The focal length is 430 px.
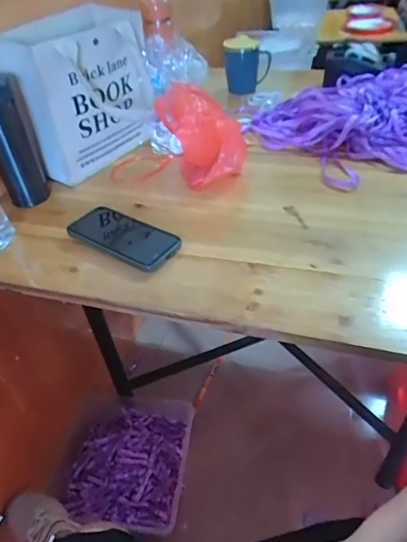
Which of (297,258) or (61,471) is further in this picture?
(61,471)

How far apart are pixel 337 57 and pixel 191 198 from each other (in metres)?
0.559

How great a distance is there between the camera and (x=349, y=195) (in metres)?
0.672

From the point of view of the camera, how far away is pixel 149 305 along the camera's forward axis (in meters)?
0.529

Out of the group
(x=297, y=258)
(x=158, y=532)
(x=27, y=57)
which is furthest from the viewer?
(x=158, y=532)

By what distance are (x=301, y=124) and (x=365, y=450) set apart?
2.712ft

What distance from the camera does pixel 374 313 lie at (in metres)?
0.487

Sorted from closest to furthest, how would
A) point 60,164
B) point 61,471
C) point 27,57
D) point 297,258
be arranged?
point 297,258
point 27,57
point 60,164
point 61,471

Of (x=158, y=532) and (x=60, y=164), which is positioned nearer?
(x=60, y=164)

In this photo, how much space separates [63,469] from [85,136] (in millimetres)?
792

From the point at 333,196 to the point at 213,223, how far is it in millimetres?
196

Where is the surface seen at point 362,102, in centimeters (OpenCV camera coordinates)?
(28.9, -30.5, 77.2)

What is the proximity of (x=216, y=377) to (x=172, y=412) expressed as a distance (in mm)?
160

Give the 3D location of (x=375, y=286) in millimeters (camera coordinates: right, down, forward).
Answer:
(211, 19, 521)

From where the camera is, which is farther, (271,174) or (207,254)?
(271,174)

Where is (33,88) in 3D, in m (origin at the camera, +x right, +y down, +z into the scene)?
(-0.267, -0.287, 0.668)

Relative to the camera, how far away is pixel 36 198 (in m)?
0.720

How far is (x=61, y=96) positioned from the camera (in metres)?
0.683

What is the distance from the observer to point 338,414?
3.842ft

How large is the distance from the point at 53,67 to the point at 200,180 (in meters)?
0.284

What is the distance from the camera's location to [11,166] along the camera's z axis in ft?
2.236

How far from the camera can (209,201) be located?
0.689m

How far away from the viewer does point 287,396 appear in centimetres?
124.0
